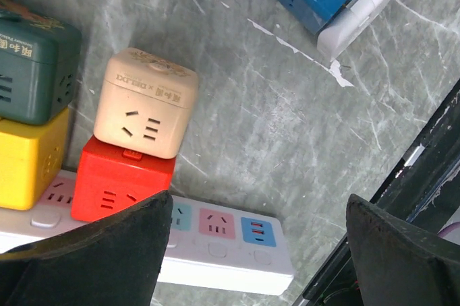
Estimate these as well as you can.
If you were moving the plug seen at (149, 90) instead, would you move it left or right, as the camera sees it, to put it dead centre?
right
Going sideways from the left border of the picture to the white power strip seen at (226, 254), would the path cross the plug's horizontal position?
yes
